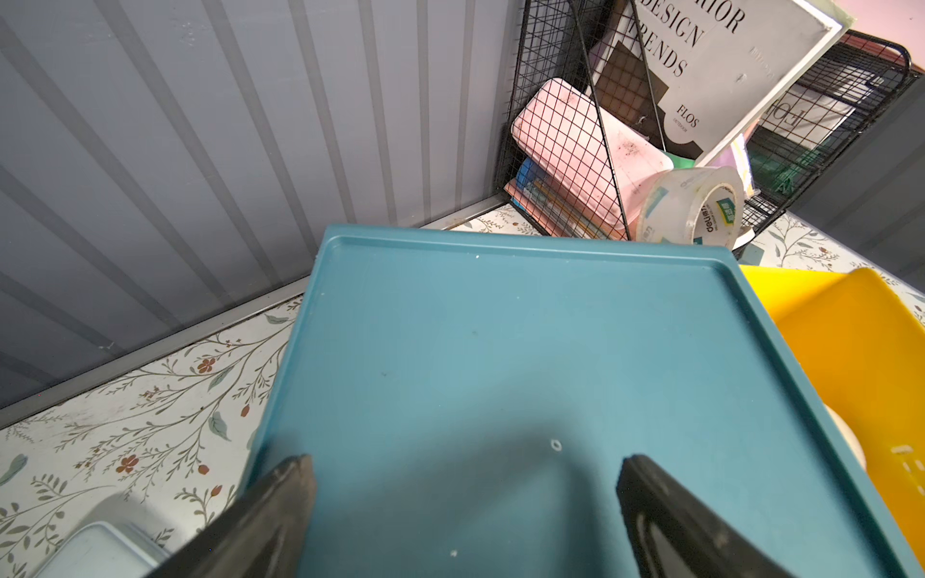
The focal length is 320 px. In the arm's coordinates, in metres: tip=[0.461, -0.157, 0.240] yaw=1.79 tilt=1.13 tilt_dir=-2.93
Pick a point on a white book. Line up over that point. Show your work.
White book: at (726, 64)
Spot straight below the gripper: (461, 474)
Gap right in the image ≈ 0.239 m
Gap up in the image ≈ 0.309 m
Image right, in the arm's axes = (cos(yaw), sin(yaw)) = (cos(1.79), sin(1.79)) = (-0.217, 0.976)
Image up, in the arm's axes = (-sin(yaw), cos(yaw)) = (-0.976, -0.217)
Move = gap right × image right + gap up × image up = 0.239 × (-0.217, 0.976) + 0.309 × (-0.976, -0.217) = (-0.353, 0.166) m
Target = tip + move = (0.461, -0.157) + (-0.353, 0.166) = (0.108, 0.009) m
Length of the move = √((-0.353)² + 0.166²) = 0.390 m
Lined up before moving (within 0.02 m)? 0.390 ≥ 0.02, so no
